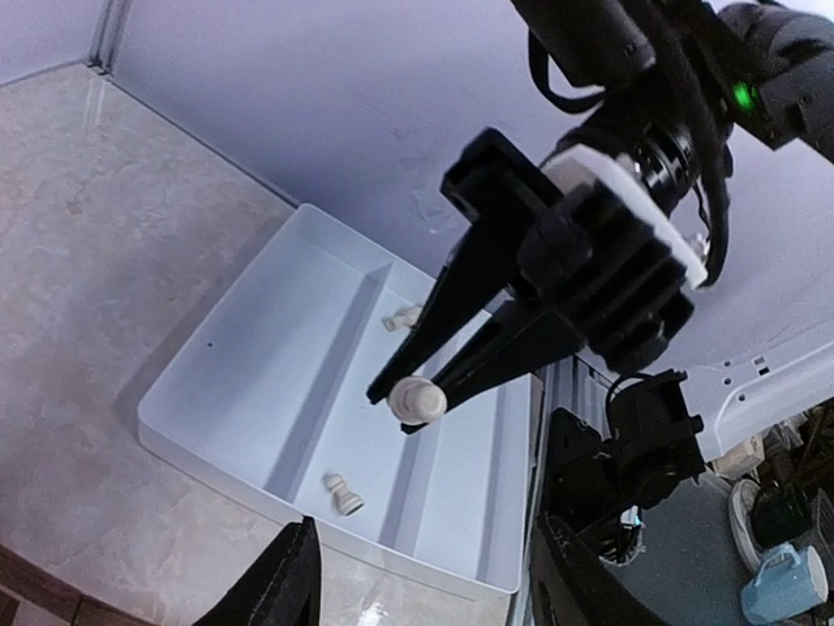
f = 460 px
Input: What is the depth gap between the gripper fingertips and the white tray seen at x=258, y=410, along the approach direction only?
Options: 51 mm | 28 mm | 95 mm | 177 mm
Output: 177 mm
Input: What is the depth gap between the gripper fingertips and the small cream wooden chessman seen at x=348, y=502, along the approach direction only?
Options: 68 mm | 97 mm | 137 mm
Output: 137 mm
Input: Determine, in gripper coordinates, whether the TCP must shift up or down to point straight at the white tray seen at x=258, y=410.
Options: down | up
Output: down
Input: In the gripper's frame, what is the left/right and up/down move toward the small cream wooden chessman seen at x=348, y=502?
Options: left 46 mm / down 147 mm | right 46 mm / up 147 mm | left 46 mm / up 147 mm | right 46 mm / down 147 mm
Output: left 46 mm / down 147 mm
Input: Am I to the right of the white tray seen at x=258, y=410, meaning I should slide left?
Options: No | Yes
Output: Yes
